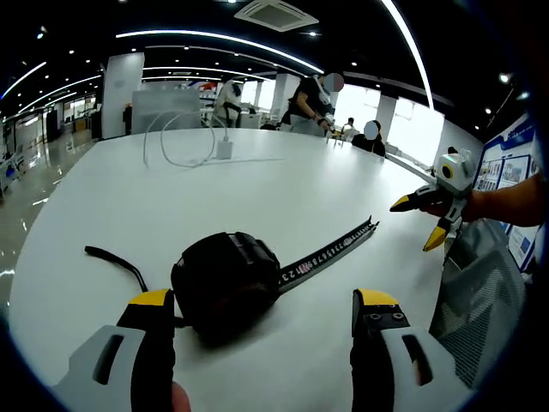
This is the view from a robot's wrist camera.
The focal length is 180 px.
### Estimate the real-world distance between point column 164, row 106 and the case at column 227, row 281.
About 1.189 m

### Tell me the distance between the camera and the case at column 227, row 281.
About 0.100 m

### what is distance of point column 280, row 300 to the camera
About 0.177 m

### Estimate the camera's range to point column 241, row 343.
About 0.129 m

